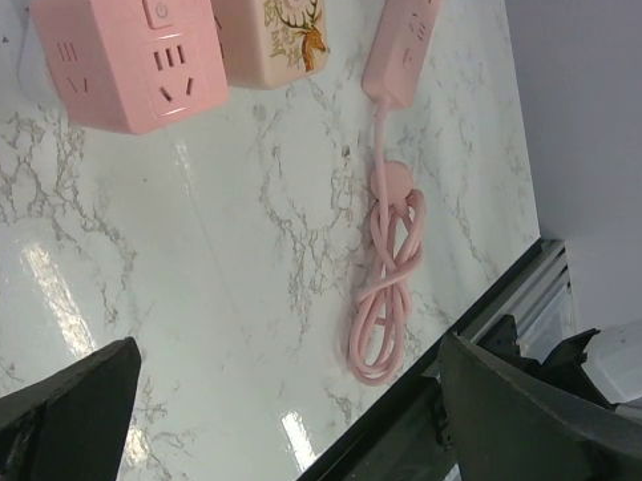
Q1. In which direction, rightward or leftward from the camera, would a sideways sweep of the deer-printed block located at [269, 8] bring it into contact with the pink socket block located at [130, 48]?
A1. leftward

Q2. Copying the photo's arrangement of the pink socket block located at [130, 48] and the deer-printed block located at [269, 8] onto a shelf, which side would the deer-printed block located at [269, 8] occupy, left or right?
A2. right

